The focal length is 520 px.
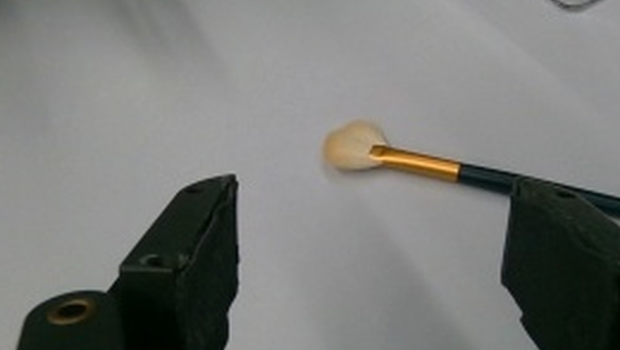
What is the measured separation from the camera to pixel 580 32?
0.744 ft

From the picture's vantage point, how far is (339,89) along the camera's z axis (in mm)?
237

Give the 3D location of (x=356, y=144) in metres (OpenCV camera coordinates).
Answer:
(0.019, -0.012, 0.209)

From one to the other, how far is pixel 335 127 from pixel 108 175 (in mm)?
106

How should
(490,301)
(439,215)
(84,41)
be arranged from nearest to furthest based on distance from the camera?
(490,301), (439,215), (84,41)

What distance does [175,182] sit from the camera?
0.745 feet

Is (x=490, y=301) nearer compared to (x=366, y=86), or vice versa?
(x=490, y=301)

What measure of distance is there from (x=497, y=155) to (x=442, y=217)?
1.37 inches

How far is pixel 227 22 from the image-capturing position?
0.928ft

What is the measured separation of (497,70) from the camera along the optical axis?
225 millimetres

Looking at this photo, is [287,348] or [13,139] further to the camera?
[13,139]

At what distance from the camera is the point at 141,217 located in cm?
22.0

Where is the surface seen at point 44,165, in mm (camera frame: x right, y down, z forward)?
(-128, -5, 251)

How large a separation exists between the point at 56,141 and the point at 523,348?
22.7 centimetres

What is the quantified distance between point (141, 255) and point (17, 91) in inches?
10.36

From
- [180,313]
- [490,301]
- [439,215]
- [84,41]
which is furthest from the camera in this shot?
[84,41]

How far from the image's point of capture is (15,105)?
11.09 inches

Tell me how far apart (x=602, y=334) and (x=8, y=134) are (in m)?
0.28

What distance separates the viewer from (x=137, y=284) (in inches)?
2.69

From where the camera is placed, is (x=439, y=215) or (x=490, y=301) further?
(x=439, y=215)

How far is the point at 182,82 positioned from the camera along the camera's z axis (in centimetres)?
26.3

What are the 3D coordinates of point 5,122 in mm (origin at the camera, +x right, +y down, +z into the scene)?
(-160, -28, 275)

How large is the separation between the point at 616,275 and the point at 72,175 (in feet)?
0.76
